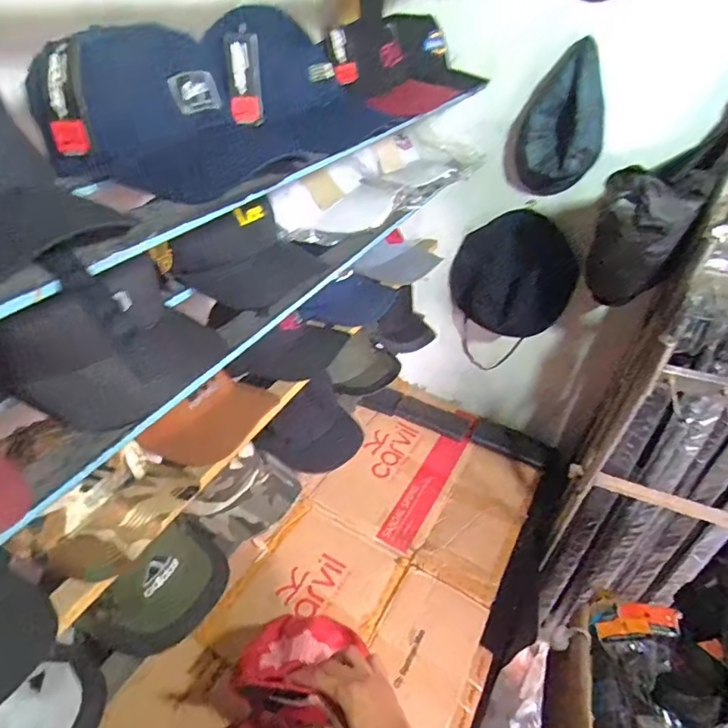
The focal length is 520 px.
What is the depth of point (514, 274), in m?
1.14
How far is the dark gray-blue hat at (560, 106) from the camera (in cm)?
97.6
